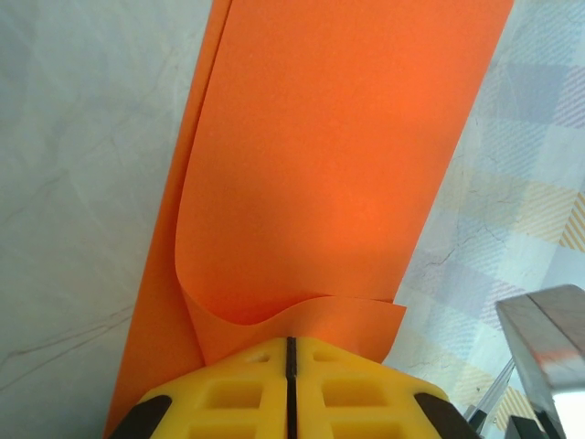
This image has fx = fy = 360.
How much extra distance from the camera does the spot at pixel <299, 223> have compared with the spot at pixel <212, 155> in centimeters? Reply in plain English.
Compared with the spot at pixel <212, 155>, the spot at pixel <299, 223> is farther from the lens by 2.2 cm.
Of the two, the spot at pixel <122, 373> and the spot at pixel <465, 134>, which is closest to the camera? Reply in plain English.
Of the spot at pixel <122, 373> and the spot at pixel <465, 134>, nearest the camera position is the spot at pixel <122, 373>.
How far does the sheet @ <320, 155> lie from the point of view of this shot in centimeters? Reply in plain English.
The camera sees the sheet @ <320, 155> at a depth of 7.9 cm.
Estimate how far from the lens the spot at pixel <98, 32> is. In centimeters, please. Reply in plain English.
The depth at the spot at pixel <98, 32> is 4.3 cm.
What's farther from the viewpoint: the spot at pixel <440, 272> or the spot at pixel <345, 194>? Reply in plain English.
Looking at the spot at pixel <440, 272> and the spot at pixel <345, 194>, the one further back is the spot at pixel <440, 272>.
Can you measure the spot at pixel <345, 194> to the sheet @ <320, 155> in centimeters? Reply in plain English.
The segment joining the spot at pixel <345, 194> and the sheet @ <320, 155> has a length of 1.6 cm.
